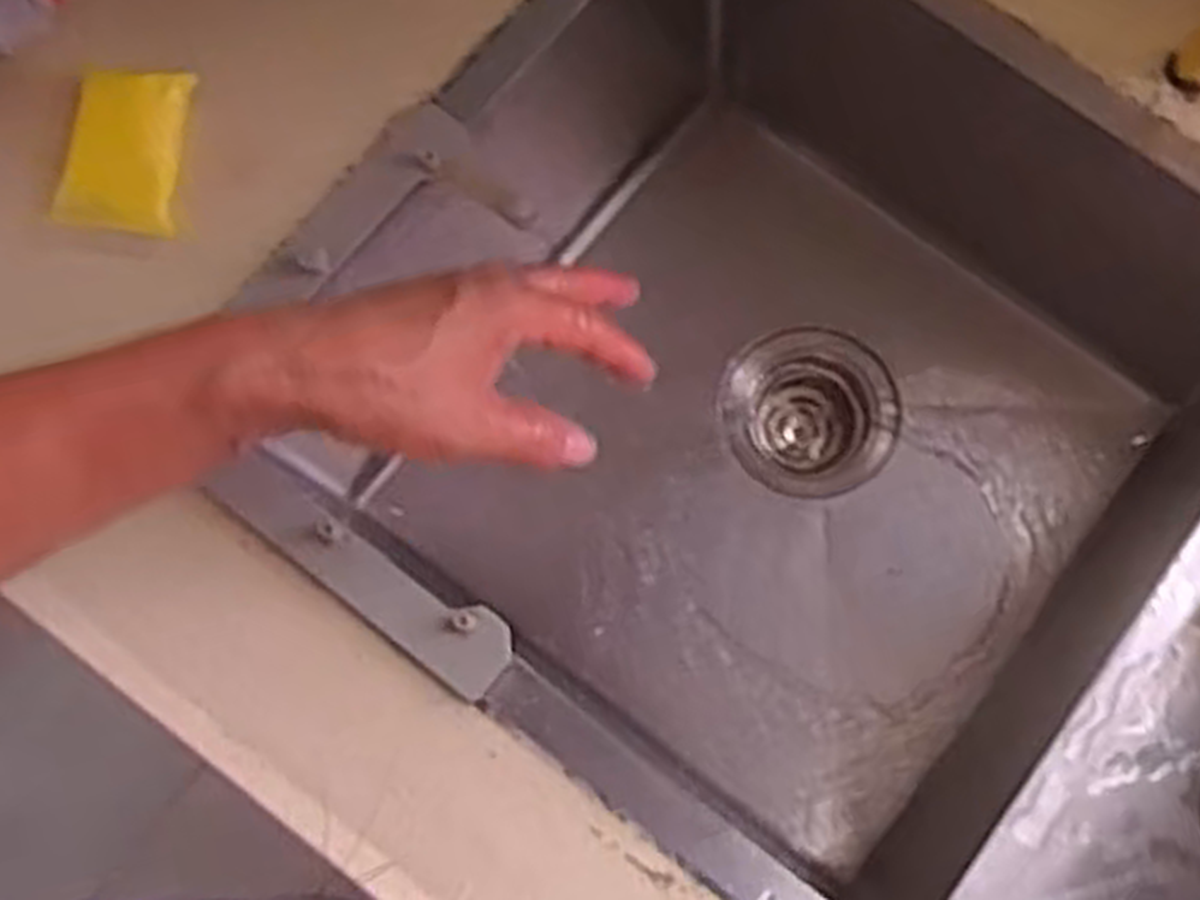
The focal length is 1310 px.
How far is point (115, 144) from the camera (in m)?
0.613
